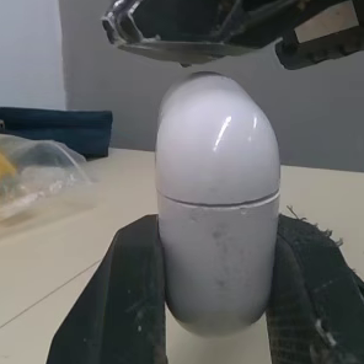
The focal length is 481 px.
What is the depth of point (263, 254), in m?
0.079
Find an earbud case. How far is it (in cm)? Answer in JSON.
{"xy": [217, 219], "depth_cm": 7.4}
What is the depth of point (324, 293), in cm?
6.7
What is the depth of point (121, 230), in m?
0.086
